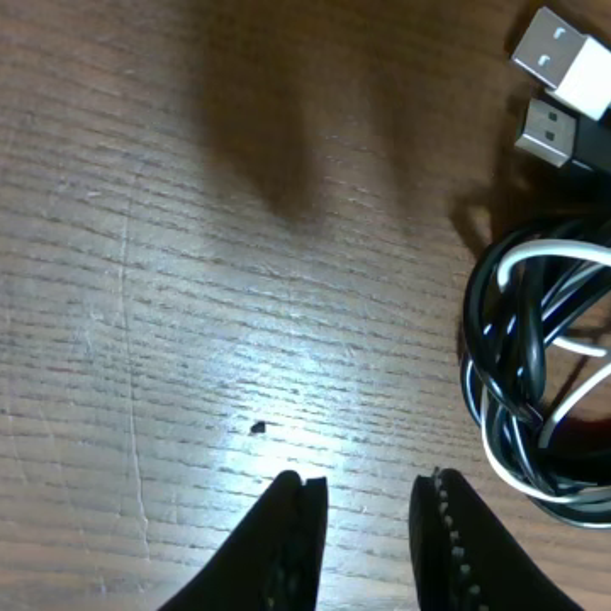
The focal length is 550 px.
> From fingertips to the black USB plug at (x=560, y=136), what's the distance?
Roughly 8.8 cm
